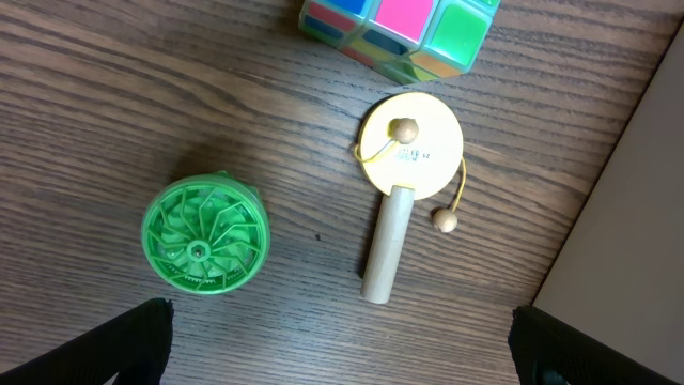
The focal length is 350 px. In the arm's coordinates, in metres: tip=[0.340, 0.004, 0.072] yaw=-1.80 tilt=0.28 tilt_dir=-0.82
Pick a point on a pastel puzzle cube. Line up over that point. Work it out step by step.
Pastel puzzle cube: pixel (414, 37)
Where the gripper would land: (316, 225)
Gap right in the image: about 0.025 m
Gap up in the image: about 0.077 m
Image right, in the arm's axes = (cos(yaw), sin(yaw)) = (cos(-1.80), sin(-1.80)) = (-0.227, -0.974)
Image up, in the arm's axes = (-sin(yaw), cos(yaw)) = (0.974, -0.227)
Move = gap right * image right + gap up * image up = 0.025 * (-0.227, -0.974) + 0.077 * (0.974, -0.227) = (0.069, -0.042) m
New position = tip + move = (0.340, 0.004) + (0.069, -0.042) = (0.409, -0.038) m
Distance to move = sqrt(0.069^2 + (-0.042)^2) = 0.081 m
Already lined up (within 0.02 m)? 0.081 >= 0.02, so no
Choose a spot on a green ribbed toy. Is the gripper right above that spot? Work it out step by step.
Green ribbed toy: pixel (205, 234)
Where the gripper would land: (316, 225)
Gap right in the image: about -0.047 m
Gap up in the image: about 0.005 m, ignoring height (the point only appears below the landing spot because of the viewpoint)
Image right, in the arm's axes = (cos(yaw), sin(yaw)) = (cos(-1.80), sin(-1.80)) = (-0.227, -0.974)
Image up, in the arm's axes = (-sin(yaw), cos(yaw)) = (0.974, -0.227)
Move = gap right * image right + gap up * image up = -0.047 * (-0.227, -0.974) + 0.005 * (0.974, -0.227) = (0.016, 0.045) m
New position = tip + move = (0.340, 0.004) + (0.016, 0.045) = (0.356, 0.049) m
Distance to move = sqrt(0.016^2 + 0.045^2) = 0.048 m
Lined up (within 0.02 m)? 0.048 >= 0.02, so no
